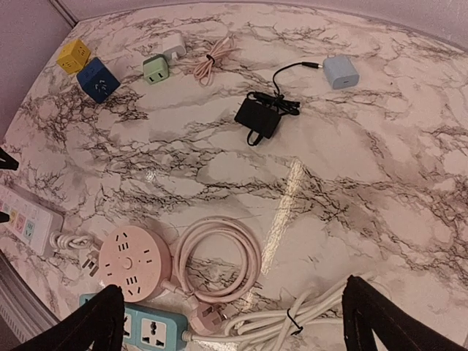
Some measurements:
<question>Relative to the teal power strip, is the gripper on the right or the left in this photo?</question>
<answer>right</answer>
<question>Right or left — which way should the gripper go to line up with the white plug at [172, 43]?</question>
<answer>left</answer>
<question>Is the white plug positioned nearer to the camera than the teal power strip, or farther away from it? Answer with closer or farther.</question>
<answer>farther</answer>
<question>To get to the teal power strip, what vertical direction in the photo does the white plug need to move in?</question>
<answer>down</answer>
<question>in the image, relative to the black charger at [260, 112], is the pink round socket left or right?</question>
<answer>left</answer>
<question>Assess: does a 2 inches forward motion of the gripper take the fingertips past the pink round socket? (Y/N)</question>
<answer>N</answer>
